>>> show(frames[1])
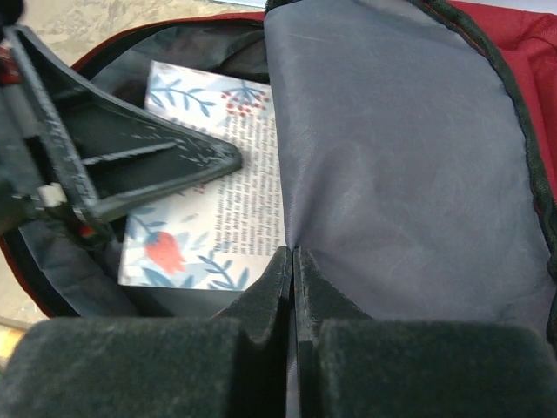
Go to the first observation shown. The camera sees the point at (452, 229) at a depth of 19.8 cm.
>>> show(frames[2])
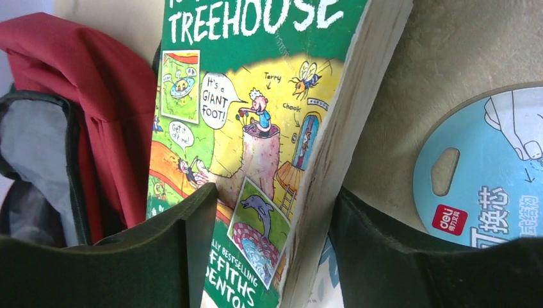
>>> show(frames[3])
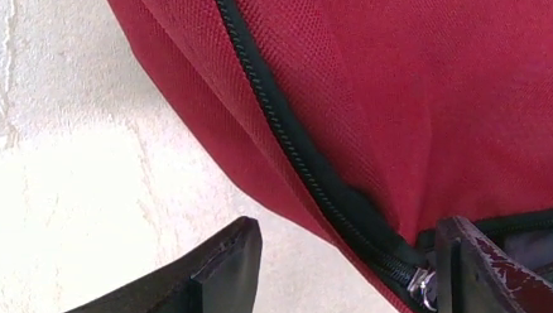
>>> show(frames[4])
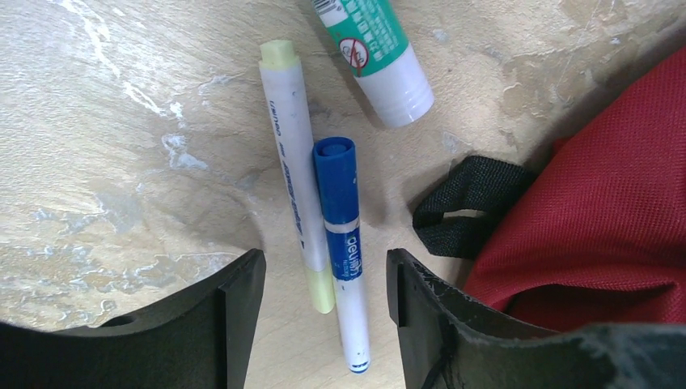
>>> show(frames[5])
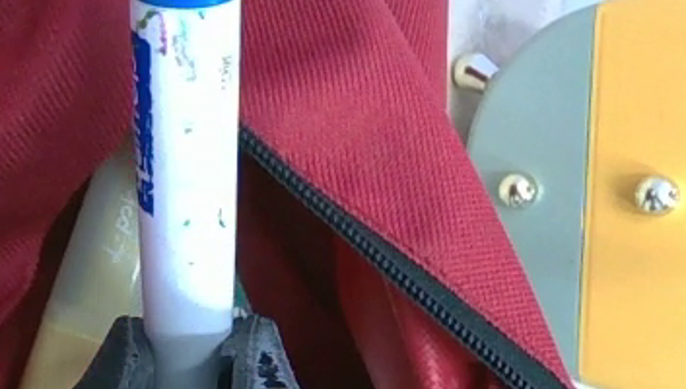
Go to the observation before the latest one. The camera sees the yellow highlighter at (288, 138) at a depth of 11.8 cm.
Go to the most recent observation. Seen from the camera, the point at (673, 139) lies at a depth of 47.1 cm.
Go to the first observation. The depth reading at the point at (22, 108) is 18.3 cm.
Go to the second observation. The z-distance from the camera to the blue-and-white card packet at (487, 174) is 11.0 cm.
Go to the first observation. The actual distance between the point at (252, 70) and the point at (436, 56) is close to 16.9 cm.
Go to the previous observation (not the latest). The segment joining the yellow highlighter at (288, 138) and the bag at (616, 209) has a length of 11.7 cm.
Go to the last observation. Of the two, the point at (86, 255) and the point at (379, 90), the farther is the point at (86, 255).
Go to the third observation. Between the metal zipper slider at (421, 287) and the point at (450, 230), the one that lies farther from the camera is the metal zipper slider at (421, 287).
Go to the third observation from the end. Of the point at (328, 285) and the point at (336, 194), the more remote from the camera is the point at (328, 285).
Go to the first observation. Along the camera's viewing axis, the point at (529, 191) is 22.4 cm out.
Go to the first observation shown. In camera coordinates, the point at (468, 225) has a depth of 20.2 cm.
